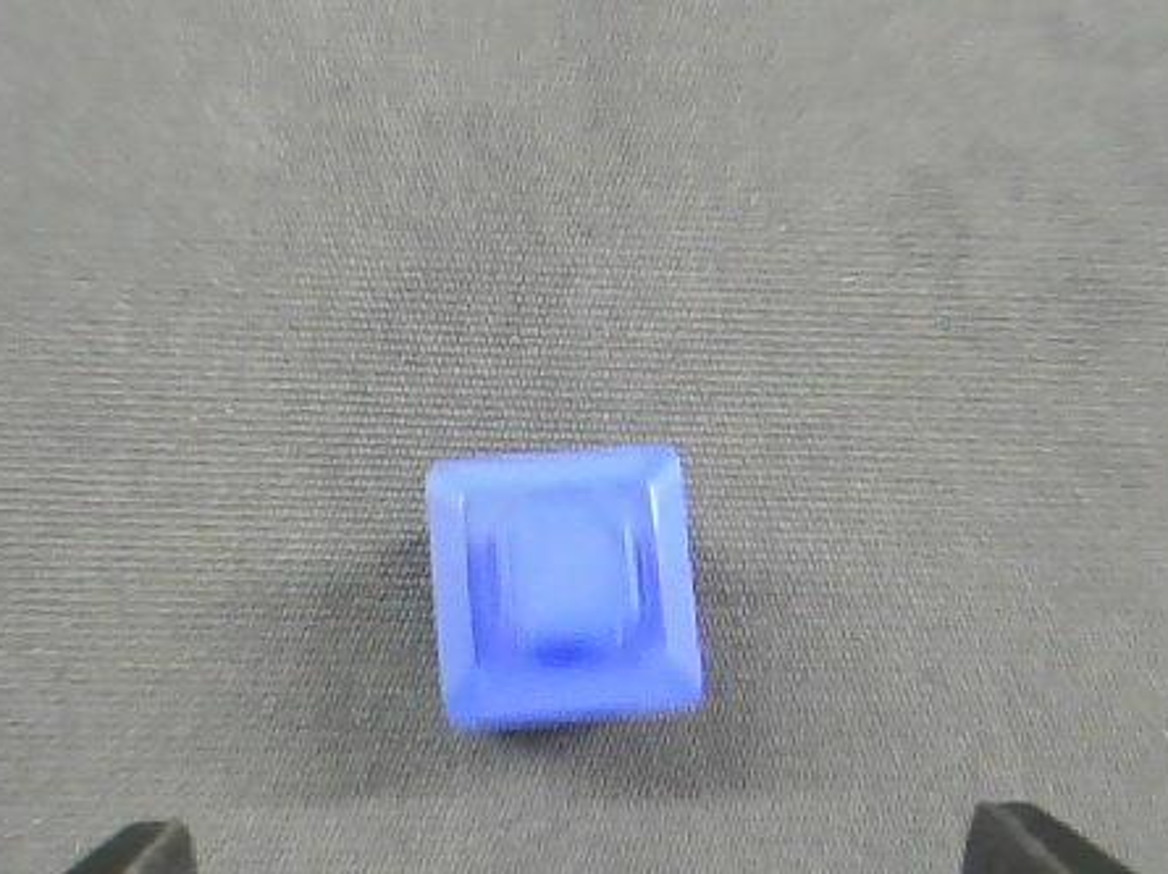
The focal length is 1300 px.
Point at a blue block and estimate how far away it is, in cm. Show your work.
Location: (565, 607)
Edge pixels: (552, 455), (576, 719)
Apparent size = sqrt((576 - 552)**2 + (719 - 455)**2) = 265 px
Physical size ~ 4.6 cm
Depth = focal length * physical size / apparent size = 1300 * 4.6 / 265 = 22.6 cm
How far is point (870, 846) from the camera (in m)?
0.29
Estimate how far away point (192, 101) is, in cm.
30.2
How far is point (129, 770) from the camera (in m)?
0.28
